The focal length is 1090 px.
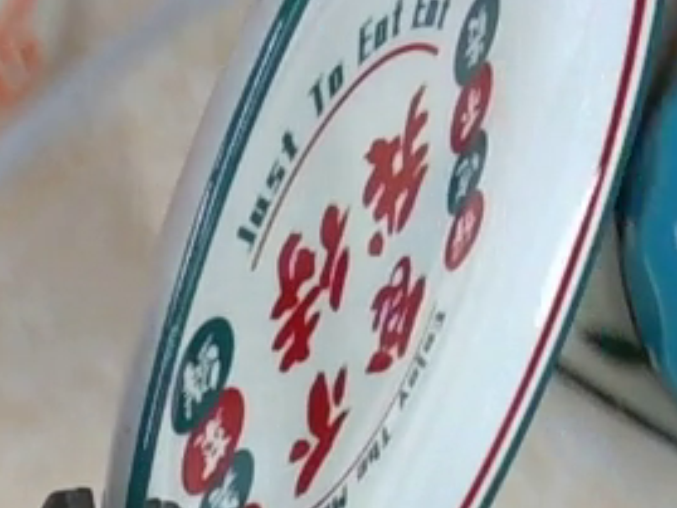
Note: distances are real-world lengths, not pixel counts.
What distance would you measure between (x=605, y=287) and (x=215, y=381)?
1.077 ft

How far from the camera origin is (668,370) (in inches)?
17.85

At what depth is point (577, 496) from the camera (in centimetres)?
47.1

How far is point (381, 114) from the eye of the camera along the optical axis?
190 millimetres

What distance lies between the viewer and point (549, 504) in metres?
0.465

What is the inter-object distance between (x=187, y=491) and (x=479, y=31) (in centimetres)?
10.2

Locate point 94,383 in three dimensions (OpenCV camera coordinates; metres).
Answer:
(-0.089, 0.047, 0.389)

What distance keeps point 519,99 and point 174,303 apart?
13.5cm

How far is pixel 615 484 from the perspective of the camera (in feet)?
1.574

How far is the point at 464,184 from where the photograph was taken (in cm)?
24.4

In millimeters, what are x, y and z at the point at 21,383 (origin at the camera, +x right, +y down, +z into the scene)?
(-113, 46, 377)

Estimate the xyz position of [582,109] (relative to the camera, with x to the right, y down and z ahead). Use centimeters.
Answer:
(5.2, -3.1, 26.3)

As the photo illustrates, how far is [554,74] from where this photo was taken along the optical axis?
0.817ft

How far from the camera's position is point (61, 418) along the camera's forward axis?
1.253 ft

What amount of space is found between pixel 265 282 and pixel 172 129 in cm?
25.2

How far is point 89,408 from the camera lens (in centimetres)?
38.7
